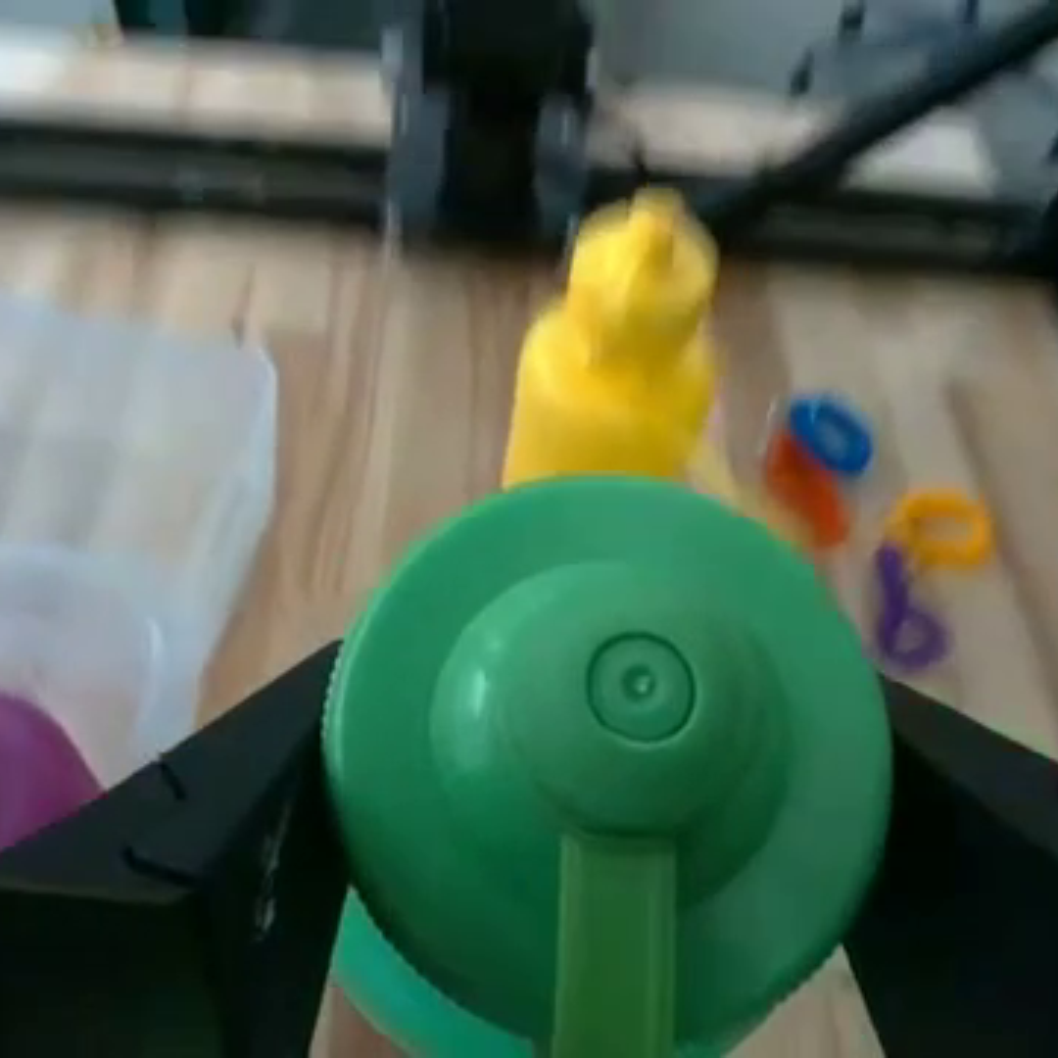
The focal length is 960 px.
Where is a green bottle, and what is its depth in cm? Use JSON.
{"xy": [606, 733], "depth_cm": 6.9}
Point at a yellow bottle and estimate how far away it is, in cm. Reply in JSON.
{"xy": [612, 401], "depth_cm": 32.9}
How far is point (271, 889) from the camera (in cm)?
7.2
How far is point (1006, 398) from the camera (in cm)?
54.4
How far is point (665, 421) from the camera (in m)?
0.333
